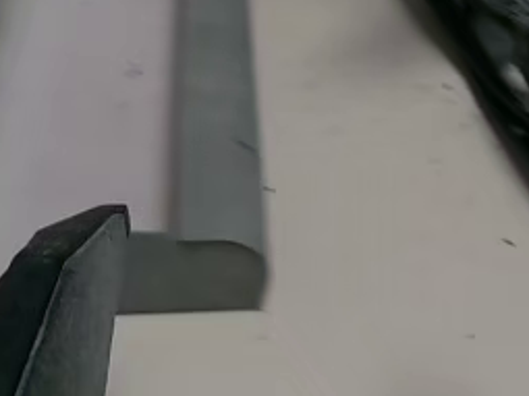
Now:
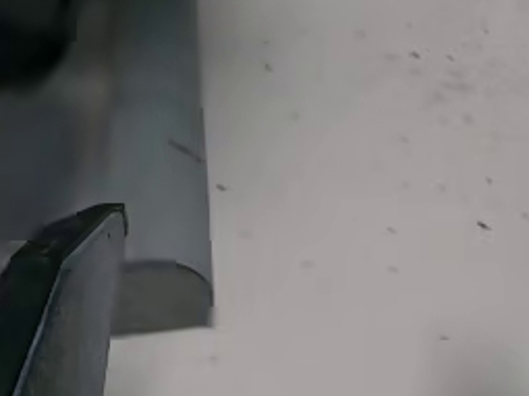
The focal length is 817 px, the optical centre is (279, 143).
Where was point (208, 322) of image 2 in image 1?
[259, 305]
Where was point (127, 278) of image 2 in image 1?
[192, 255]
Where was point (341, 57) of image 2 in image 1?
[378, 82]
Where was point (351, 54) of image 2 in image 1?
[388, 81]
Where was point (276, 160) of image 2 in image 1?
[319, 168]
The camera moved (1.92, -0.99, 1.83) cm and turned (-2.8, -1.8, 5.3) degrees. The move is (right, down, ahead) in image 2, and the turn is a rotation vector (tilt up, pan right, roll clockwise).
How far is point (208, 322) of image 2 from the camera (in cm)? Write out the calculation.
Match in image 1: (259, 305)
Lens distortion: small
With the camera's turn undone = (259, 305) rotated by (2.8, 1.8, -5.3) degrees = (298, 264)
Disparity in x = 298 - 208 = 90 px
Pixels from centre = 298 - 279 = 19 px
Depth = (focal length * move right - pixels from centre * move ahead) / disparity = (817 * 1.92 - 19 * 1.83) / 90 = (1568.64 - 34.77) / 90 = 1533.87 / 90 = 17.0 cm
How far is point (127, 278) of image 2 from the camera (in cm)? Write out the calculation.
Match in image 1: (192, 255)
Lens distortion: small
With the camera's turn undone = (192, 255) rotated by (2.8, 1.8, -5.3) degrees = (227, 221)
Disparity in x = 227 - 127 = 100 px
Pixels from centre = 227 - 279 = -52 px
Depth = (focal length * move right - pixels from centre * move ahead) / disparity = (817 * 1.92 - (-52) * 1.83) / 100 = (1568.64 - (-95.16)) / 100 = 1663.8 / 100 = 16.6 cm
